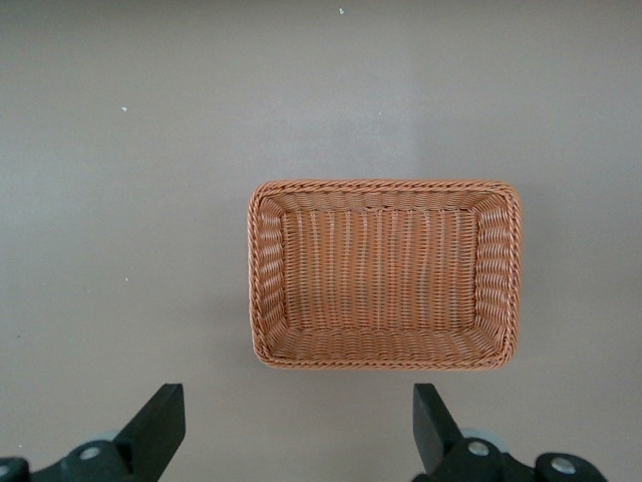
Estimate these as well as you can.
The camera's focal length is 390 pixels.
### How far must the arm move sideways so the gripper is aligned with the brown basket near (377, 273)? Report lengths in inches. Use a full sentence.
Centering the tool tip on the brown basket near (377, 273) calls for a sideways translation of 3.3 in right.

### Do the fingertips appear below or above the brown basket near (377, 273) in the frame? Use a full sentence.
The fingertips appear below the brown basket near (377, 273) in the frame.

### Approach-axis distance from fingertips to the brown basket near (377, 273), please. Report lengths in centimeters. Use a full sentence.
Depth-wise, along the approach, the brown basket near (377, 273) lies in front of the fingers by 38.4 cm.

